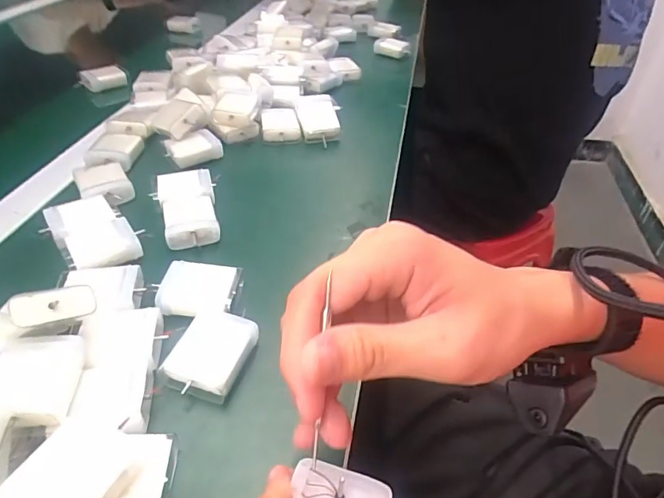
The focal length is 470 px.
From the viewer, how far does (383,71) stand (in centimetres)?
71.6

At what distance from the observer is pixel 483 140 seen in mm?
792

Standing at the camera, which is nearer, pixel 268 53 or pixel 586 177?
pixel 268 53

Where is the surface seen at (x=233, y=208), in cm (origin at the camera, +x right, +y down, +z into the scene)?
(-8.8, -3.6, 41.6)

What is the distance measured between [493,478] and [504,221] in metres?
0.528

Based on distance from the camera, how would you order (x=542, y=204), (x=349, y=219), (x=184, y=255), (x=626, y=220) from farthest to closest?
1. (x=626, y=220)
2. (x=542, y=204)
3. (x=349, y=219)
4. (x=184, y=255)

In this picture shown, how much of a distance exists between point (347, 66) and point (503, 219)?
0.385 metres

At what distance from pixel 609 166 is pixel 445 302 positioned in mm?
2146

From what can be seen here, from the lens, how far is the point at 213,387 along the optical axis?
272 millimetres

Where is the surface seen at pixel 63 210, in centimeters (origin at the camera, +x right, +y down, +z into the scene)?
(-21.8, -3.1, 38.1)

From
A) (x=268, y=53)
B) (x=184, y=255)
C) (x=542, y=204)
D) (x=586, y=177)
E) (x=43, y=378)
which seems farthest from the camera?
(x=586, y=177)

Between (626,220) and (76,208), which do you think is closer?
(76,208)

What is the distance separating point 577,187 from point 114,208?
1.868 m

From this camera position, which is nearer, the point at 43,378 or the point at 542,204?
the point at 43,378

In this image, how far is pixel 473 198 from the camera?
79.8 centimetres

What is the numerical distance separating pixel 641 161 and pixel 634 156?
0.040 m

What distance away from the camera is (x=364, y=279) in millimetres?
187

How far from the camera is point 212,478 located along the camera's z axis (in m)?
0.243

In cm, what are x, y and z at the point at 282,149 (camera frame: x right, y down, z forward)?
(-5.4, -10.8, 50.8)

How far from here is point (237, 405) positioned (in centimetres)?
27.5

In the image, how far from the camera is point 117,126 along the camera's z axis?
1.603ft

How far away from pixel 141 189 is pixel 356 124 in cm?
26.2

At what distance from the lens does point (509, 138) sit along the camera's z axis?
0.781 m
